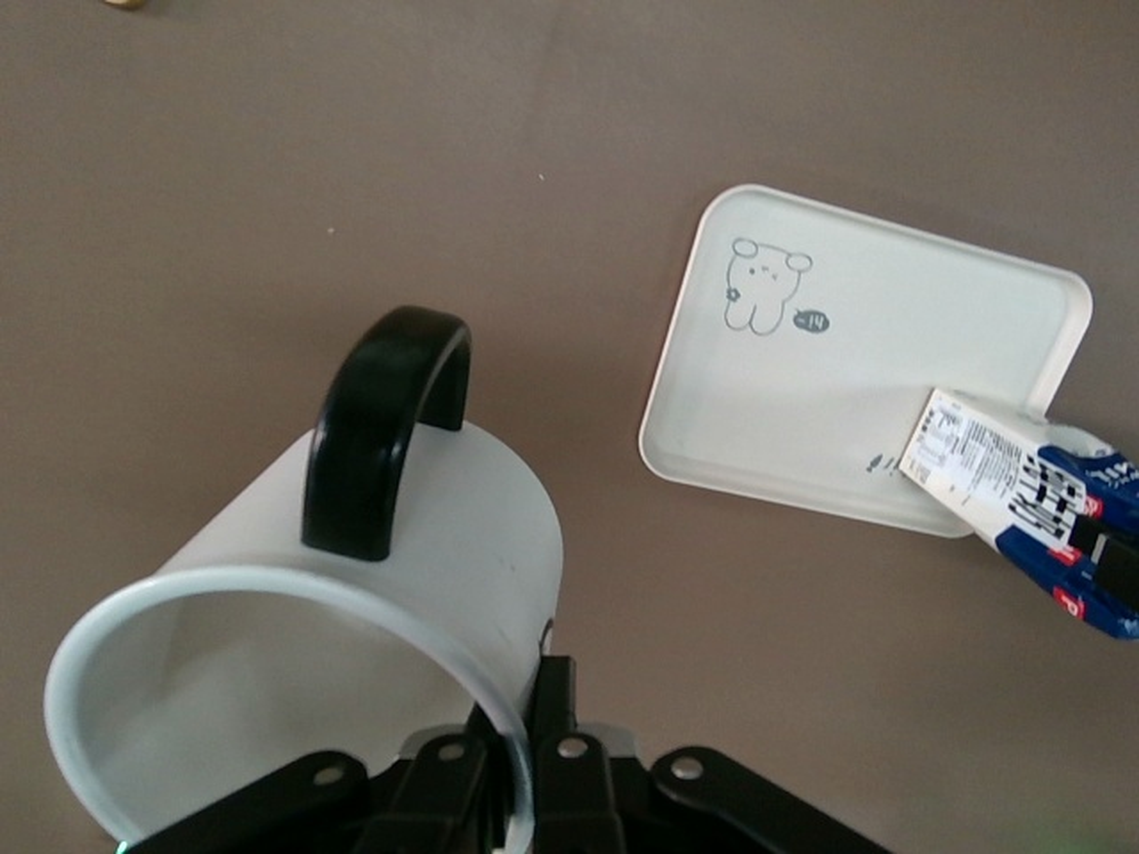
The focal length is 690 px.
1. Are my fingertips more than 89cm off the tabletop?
no
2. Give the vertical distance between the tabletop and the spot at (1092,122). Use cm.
approx. 0.0cm
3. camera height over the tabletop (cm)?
approx. 48.9cm
